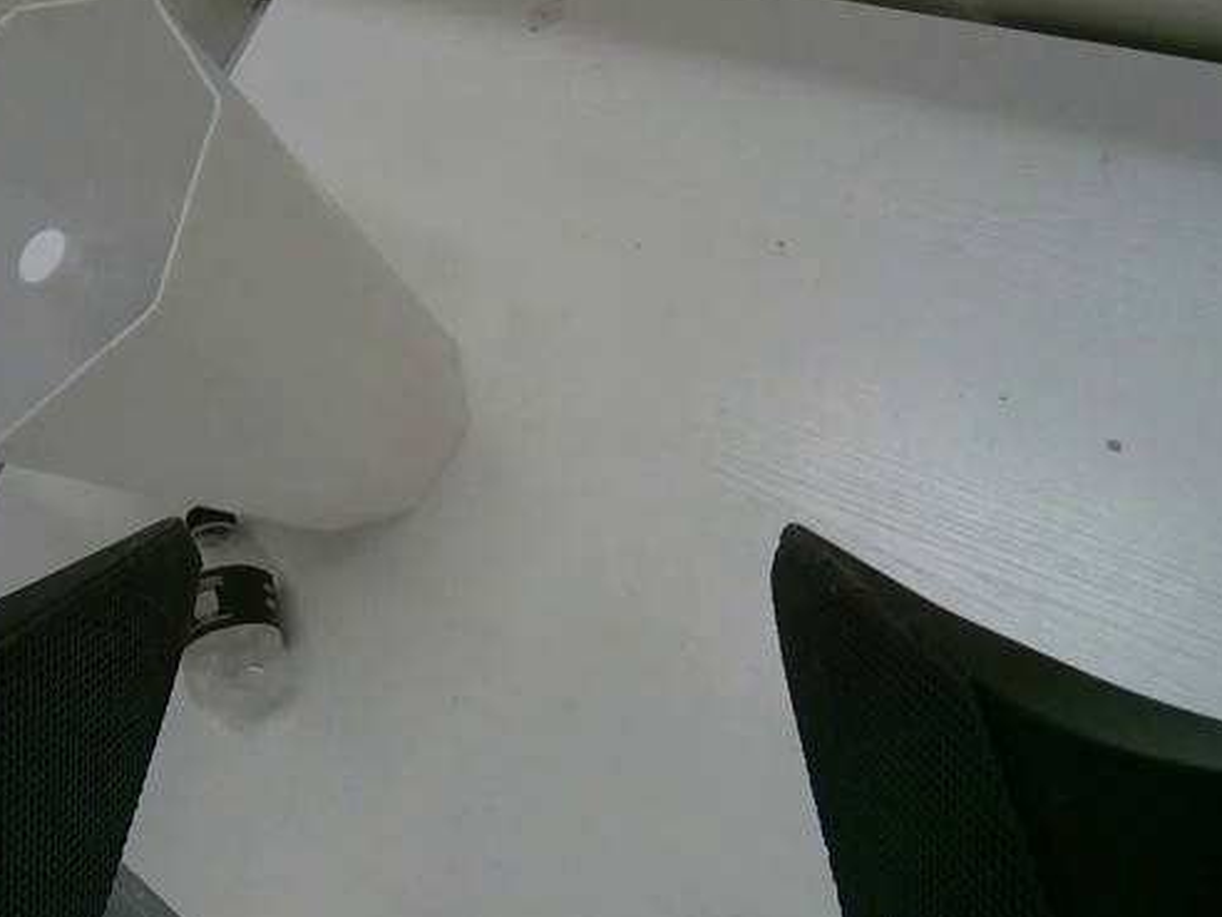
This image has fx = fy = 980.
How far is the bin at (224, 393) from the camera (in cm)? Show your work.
Actual size ≈ 18.7 cm
Edge pixels: (116, 488), (209, 63)
Apparent size = √((209 - 116)² + (488 - 63)²) = 435 px
Depth = focal length · actual size / apparent size = 980 · 18.7 / 435 = 42.1 cm
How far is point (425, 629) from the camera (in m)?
0.591
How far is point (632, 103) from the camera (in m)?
0.647
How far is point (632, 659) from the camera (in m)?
0.536
